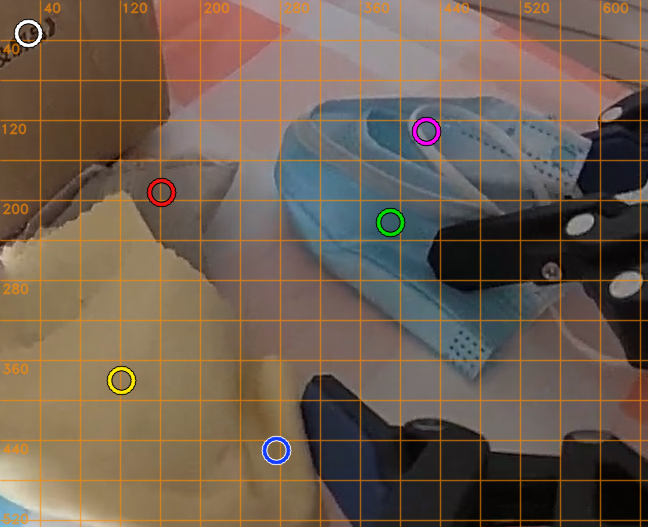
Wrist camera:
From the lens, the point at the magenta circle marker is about eighteen centimetres away.
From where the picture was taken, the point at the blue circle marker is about fourteen centimetres away.
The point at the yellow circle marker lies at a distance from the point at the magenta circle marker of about ten centimetres.
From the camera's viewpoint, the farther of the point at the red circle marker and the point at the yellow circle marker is the point at the red circle marker.
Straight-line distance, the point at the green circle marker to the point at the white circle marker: ten centimetres.
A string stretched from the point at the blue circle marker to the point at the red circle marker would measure nine centimetres.
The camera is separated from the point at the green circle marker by nineteen centimetres.
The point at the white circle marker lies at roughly seventeen centimetres from the camera.
